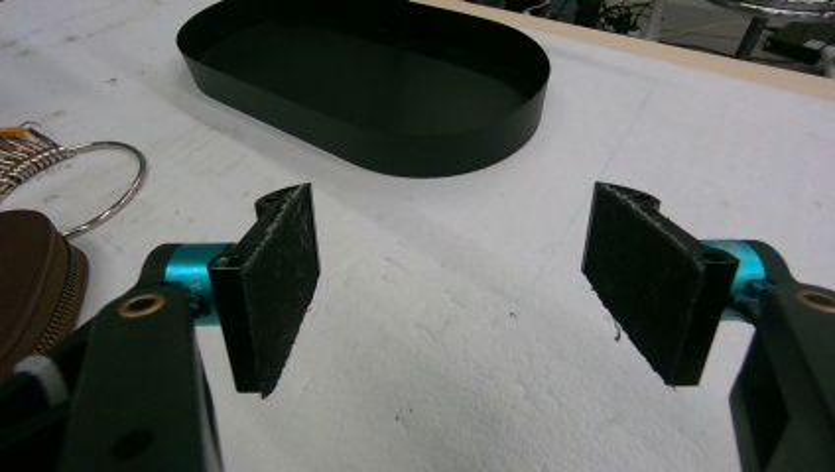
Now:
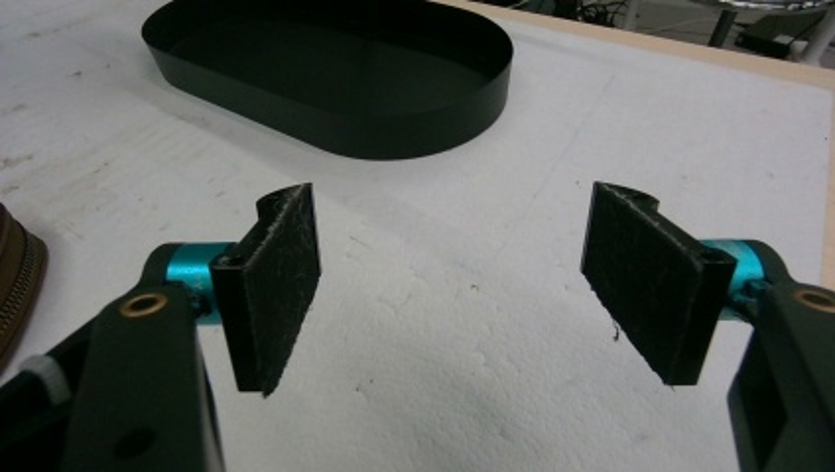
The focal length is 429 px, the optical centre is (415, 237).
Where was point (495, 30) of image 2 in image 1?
[530, 45]
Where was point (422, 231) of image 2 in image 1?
[458, 253]
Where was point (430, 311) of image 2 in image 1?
[468, 339]
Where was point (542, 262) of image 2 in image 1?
[581, 291]
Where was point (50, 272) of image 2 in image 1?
[91, 285]
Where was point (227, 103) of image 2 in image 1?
[260, 114]
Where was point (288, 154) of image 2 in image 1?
[321, 168]
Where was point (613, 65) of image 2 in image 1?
[649, 82]
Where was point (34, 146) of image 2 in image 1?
[73, 154]
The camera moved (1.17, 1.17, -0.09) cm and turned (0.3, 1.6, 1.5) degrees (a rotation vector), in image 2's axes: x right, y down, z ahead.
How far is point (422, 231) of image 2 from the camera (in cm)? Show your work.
Match in image 1: (458, 253)
Lens distortion: small
Corrected for the turn = (458, 253) rotated by (-0.3, -1.6, -1.5) degrees = (446, 254)
Disparity in x = 446 - 422 = 24 px
Pixels from centre = 446 - 415 = 31 px
Depth = (focal length * move right - pixels from centre * move ahead) / disparity = (429 * 1.17 - 31 * (-0.09)) / 24 = (501.93 - (-2.79)) / 24 = 504.72 / 24 = 21.0 cm
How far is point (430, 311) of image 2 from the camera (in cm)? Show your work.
Match in image 1: (468, 339)
Lens distortion: small
Corrected for the turn = (468, 339) rotated by (-0.3, -1.6, -1.5) degrees = (459, 340)
Disparity in x = 459 - 430 = 29 px
Pixels from centre = 459 - 415 = 44 px
Depth = (focal length * move right - pixels from centre * move ahead) / disparity = (429 * 1.17 - 44 * (-0.09)) / 29 = (501.93 - (-3.96)) / 29 = 505.89 / 29 = 17.4 cm
